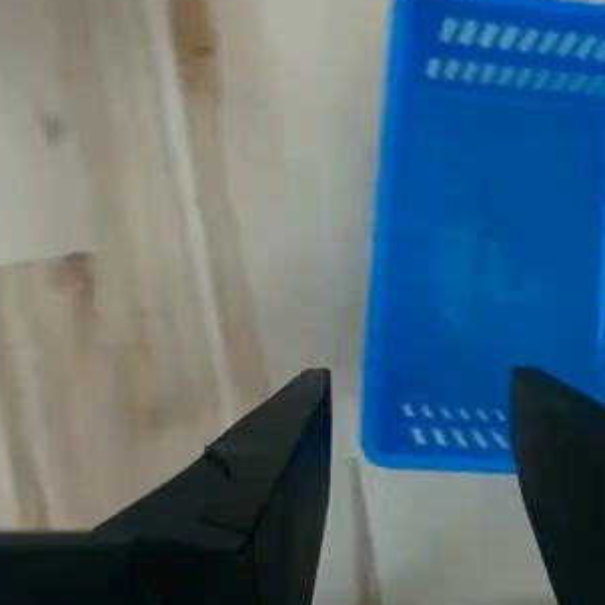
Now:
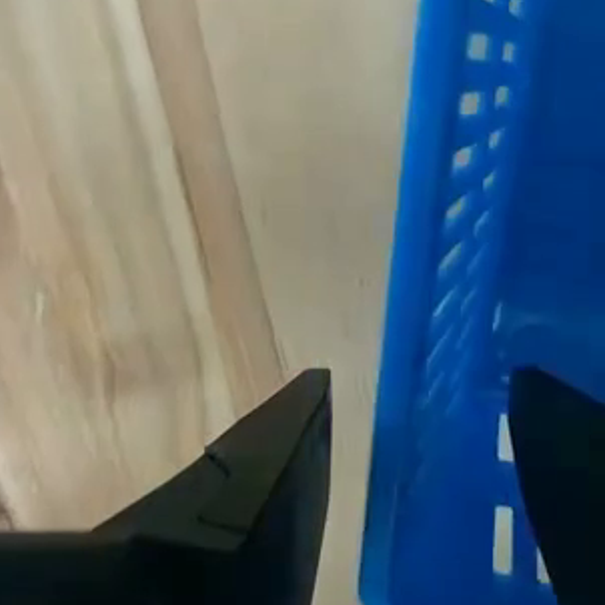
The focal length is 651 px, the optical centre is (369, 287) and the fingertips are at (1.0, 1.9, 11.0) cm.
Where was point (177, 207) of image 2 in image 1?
[210, 307]
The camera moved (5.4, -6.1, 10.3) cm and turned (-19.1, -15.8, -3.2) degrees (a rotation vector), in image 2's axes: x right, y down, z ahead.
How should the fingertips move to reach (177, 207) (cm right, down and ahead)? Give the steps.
Same point in image 1: (210, 307)
Lens distortion: small
With the camera's turn undone = (210, 307) rotated by (19.1, 15.8, 3.2) degrees = (396, 81)
Parallax in x = 396 - 177 = 219 px
Pixels from centre = 396 - 369 = 27 px
Depth = (focal length * move right - pixels from centre * move ahead) / parallax = (651 * 5.4 - 27 * 10.3) / 219 = (3515.4 - 278.1) / 219 = 3237.3 / 219 = 14.8 cm
Right of the camera = (x - centre x) * depth / focal length = (177 - 369) * 14.8 / 651 = -4.4 cm
Down from the camera = (y - centre y) * depth / focal length = (207 - 287) * 14.8 / 651 = -1.8 cm
From the fingertips = (right, down, depth) - fingertips = (-4.4, -1.8, 14.8) - (1.0, 1.9, 11.0) = (-5.4, -3.7, 3.8) cm
Would the fingertips close on that exact spot? no
